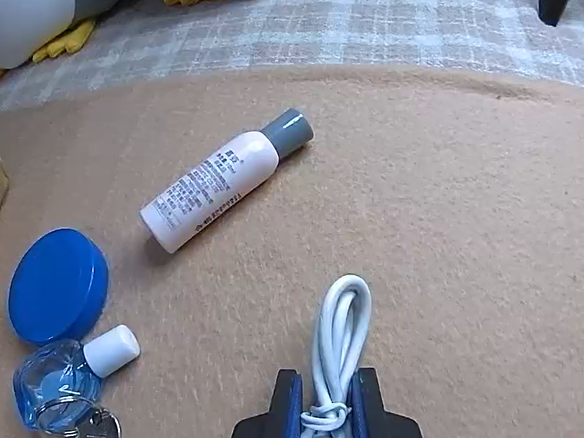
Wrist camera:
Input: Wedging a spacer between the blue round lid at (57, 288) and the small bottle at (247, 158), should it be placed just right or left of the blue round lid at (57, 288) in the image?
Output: Right
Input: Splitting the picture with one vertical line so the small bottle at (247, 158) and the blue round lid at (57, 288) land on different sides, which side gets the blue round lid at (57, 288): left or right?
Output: Left
